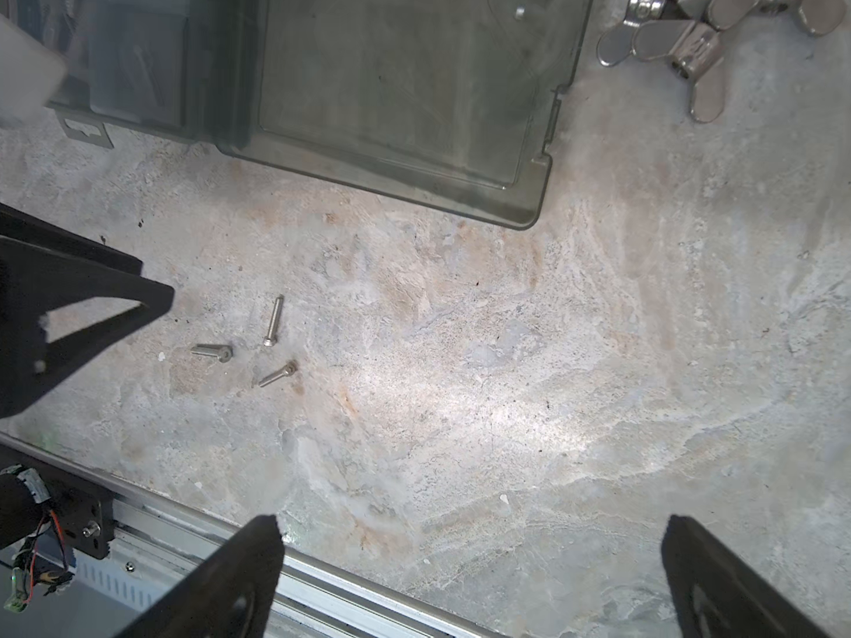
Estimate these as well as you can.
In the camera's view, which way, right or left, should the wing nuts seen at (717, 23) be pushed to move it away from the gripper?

right

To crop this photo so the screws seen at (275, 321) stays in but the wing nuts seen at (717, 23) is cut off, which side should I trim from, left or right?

right

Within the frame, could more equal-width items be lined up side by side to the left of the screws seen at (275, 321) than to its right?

no

